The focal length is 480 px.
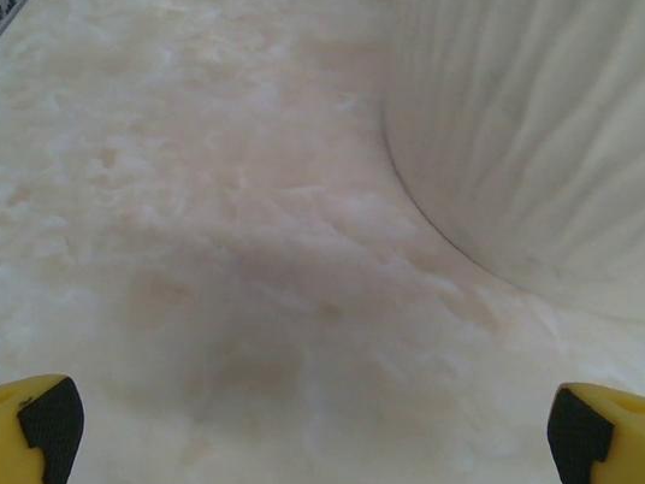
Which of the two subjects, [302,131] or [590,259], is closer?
[590,259]

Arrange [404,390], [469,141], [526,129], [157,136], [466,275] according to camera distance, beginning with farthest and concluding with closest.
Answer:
[157,136], [466,275], [404,390], [469,141], [526,129]

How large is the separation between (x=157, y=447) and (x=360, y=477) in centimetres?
8.2

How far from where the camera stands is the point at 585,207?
151 mm

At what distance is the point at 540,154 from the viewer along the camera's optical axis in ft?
0.482

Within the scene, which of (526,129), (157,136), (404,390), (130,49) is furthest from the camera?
(130,49)

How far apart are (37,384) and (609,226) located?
16.2 cm

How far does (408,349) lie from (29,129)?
9.40 inches

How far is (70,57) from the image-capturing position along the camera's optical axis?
0.943ft

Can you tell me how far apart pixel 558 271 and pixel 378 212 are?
86 mm

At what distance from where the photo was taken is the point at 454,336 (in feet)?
0.691

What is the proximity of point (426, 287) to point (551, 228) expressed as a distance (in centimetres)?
6.6

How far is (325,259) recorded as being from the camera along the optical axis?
0.744ft

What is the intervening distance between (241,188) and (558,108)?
15.7 centimetres

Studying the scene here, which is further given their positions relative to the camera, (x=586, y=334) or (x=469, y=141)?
(x=586, y=334)

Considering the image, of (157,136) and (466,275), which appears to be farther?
(157,136)

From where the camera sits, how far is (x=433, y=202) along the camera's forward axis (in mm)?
221

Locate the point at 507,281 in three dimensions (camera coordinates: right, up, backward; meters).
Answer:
(0.085, -0.018, -0.221)

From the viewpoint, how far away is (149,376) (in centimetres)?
20.2

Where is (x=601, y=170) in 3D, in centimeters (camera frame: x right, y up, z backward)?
(8.0, 2.1, -13.6)

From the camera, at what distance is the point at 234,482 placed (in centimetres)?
18.5

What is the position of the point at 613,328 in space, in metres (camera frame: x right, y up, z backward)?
(0.129, -0.038, -0.212)

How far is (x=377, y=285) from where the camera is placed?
22.1 cm
